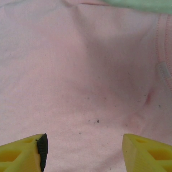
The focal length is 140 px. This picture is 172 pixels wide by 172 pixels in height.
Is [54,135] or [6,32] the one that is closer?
[54,135]

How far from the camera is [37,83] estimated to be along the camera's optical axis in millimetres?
203

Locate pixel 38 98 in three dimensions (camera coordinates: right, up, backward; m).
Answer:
(-0.067, -0.018, -0.198)

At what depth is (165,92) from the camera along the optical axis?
0.142m

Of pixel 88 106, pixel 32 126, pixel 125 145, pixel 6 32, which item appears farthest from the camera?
pixel 6 32

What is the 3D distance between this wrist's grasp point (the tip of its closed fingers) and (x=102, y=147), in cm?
7.2

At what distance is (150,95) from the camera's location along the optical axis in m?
0.147

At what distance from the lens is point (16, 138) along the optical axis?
200 millimetres

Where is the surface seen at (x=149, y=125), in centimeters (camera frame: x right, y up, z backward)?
(6.4, -4.0, -14.2)

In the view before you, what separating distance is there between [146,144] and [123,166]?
8.7 cm

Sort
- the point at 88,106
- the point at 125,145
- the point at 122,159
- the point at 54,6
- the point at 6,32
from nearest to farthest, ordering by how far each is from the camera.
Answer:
the point at 125,145
the point at 122,159
the point at 88,106
the point at 54,6
the point at 6,32

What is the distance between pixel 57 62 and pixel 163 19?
0.138 m

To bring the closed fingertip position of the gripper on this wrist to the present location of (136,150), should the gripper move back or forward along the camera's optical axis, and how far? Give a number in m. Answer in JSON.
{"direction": "back", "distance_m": 0.023}

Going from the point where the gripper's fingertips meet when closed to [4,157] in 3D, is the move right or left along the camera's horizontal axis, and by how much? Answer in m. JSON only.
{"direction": "left", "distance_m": 0.040}

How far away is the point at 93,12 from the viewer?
19.0 centimetres

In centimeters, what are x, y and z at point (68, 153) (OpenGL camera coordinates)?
(-2.0, -8.1, -16.7)

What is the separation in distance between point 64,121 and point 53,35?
0.412 feet

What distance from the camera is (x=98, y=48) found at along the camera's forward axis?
0.583 ft

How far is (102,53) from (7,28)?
188mm

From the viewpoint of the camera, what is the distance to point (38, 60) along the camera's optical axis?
210mm

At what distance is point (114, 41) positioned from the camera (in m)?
0.172

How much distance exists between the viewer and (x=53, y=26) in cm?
21.1

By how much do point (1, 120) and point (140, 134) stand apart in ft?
0.661

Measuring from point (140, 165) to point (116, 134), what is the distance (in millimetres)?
88

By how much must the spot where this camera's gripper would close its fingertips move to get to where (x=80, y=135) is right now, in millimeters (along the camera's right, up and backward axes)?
(-6, -22, -74)

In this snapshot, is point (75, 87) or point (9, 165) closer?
point (9, 165)

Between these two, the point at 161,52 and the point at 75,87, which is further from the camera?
the point at 75,87
